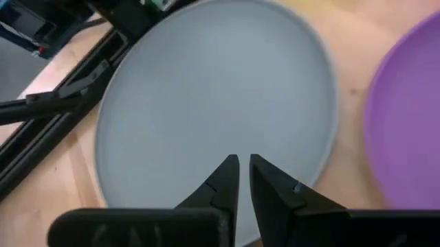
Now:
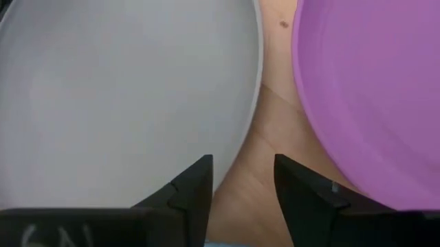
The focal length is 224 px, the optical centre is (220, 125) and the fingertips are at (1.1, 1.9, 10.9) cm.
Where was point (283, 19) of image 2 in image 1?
[354, 87]
